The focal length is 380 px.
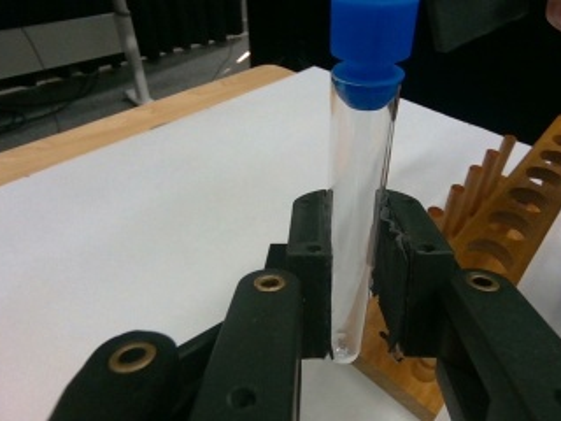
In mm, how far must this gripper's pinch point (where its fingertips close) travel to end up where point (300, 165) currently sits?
274

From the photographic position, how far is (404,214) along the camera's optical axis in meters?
0.086

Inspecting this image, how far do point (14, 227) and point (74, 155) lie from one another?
0.443ft

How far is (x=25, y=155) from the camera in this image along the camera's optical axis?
430mm

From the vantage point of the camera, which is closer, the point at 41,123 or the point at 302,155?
the point at 302,155

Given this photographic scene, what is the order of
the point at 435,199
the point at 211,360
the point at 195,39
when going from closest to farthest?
1. the point at 211,360
2. the point at 435,199
3. the point at 195,39

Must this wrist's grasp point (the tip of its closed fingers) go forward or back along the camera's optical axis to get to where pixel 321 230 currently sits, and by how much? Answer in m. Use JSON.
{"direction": "back", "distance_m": 0.027}

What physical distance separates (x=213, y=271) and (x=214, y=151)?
159mm

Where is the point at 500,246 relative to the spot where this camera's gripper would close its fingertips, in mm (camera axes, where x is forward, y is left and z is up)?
(65, -88, -10)

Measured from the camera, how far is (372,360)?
209 millimetres

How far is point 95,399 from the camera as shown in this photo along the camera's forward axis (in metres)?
0.051

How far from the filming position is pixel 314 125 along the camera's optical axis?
44.3 centimetres

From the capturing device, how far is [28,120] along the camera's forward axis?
172.1 centimetres

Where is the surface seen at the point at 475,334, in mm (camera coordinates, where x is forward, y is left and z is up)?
(57, -31, -20)

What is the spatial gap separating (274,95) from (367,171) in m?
0.453

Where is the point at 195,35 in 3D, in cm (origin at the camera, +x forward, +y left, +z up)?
(233.8, 50.4, 104.8)

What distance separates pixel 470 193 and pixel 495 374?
0.228 meters

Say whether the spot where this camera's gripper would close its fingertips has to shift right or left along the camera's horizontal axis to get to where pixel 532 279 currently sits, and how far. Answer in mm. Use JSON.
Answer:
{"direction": "right", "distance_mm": 168}

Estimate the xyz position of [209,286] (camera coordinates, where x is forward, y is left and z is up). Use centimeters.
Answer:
(27.0, 4.8, -5.3)

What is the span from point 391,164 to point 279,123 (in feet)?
0.462

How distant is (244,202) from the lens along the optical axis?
0.338m

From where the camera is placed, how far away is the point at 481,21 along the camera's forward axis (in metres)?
0.150

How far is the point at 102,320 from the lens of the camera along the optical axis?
251 mm

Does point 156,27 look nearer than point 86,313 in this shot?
No

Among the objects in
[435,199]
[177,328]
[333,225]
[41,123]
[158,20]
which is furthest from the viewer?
[158,20]

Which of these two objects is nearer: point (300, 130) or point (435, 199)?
point (435, 199)

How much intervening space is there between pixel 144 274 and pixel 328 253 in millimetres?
231
